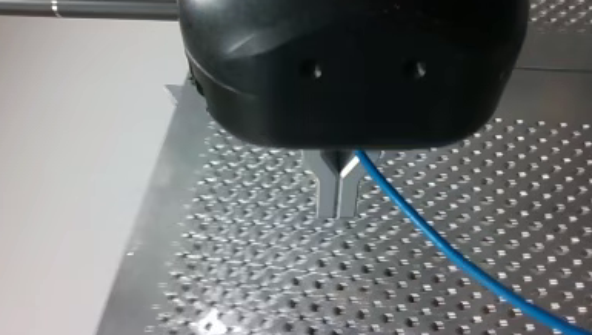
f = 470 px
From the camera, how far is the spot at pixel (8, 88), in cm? 61.2 cm
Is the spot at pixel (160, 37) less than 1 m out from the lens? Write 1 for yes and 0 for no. 1
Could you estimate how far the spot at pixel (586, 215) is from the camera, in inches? 15.9 in
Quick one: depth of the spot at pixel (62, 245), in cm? 47.8 cm
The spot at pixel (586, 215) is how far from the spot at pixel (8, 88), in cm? 67.2 cm
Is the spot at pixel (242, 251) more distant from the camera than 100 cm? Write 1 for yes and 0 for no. 0
